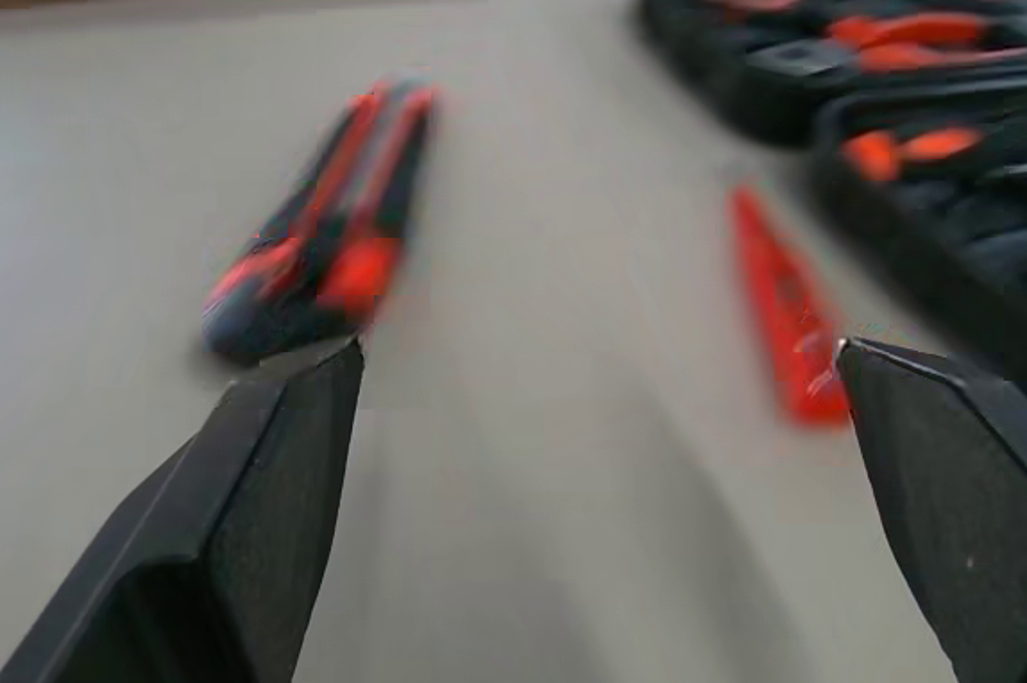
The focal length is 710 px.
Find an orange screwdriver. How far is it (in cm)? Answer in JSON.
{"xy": [782, 308], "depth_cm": 18.0}
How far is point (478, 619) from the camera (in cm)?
12.1
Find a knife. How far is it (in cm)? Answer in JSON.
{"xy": [322, 224], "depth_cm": 18.5}
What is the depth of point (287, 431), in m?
0.074
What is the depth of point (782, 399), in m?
0.166
